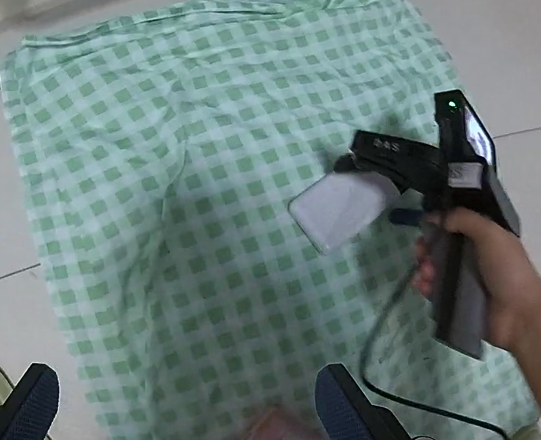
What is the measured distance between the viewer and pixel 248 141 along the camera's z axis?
0.347 metres

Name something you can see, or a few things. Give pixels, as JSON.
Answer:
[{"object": "green checked cloth", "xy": [163, 193]}, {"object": "white box", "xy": [338, 211]}]

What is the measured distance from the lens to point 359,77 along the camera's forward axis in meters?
0.378

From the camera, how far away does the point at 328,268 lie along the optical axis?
0.348 meters

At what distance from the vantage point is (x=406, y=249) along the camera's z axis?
36.8 cm

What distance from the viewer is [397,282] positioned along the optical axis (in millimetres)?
361

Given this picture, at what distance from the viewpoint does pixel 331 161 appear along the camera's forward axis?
1.181 feet
